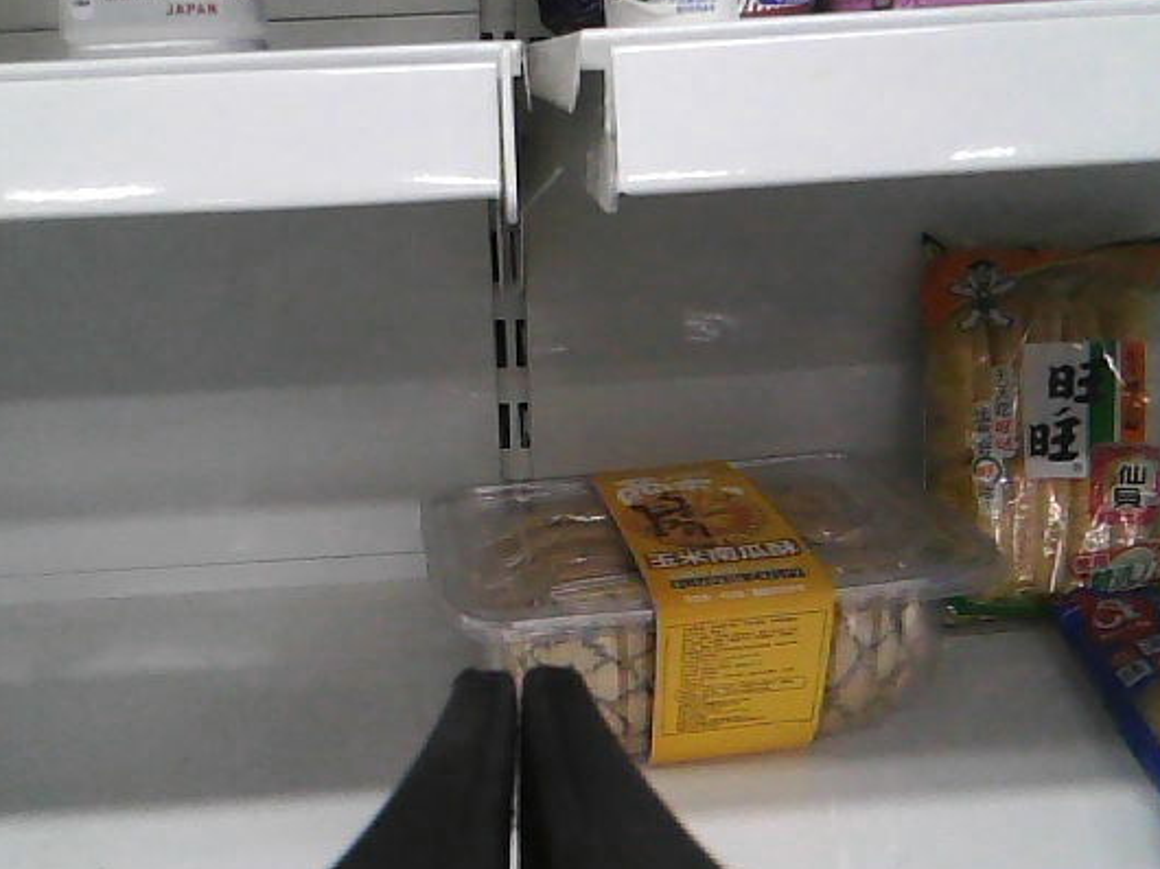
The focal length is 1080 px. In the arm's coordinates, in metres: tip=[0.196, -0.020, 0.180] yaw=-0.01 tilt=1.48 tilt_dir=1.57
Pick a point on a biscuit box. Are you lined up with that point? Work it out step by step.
Biscuit box: pixel (714, 609)
Where the gripper would land if lowered straight down: below the image
Gap right in the image ~ 0.074 m
Gap up in the image ~ 0.274 m
Image right, in the arm's axes = (cos(yaw), sin(yaw)) = (cos(-0.01), sin(-0.01)) = (1.000, -0.010)
Image up, in the arm's axes = (-sin(yaw), cos(yaw)) = (0.010, 1.000)
Move = gap right * image right + gap up * image up = 0.074 * (1.000, -0.010) + 0.274 * (0.010, 1.000) = (0.077, 0.273) m
New position = tip + move = (0.196, -0.020) + (0.077, 0.273) = (0.273, 0.253) m
Distance to move = sqrt(0.077**2 + 0.273**2) = 0.284 m
Lined up (within 0.02 m)? 0.284 >= 0.02, so no
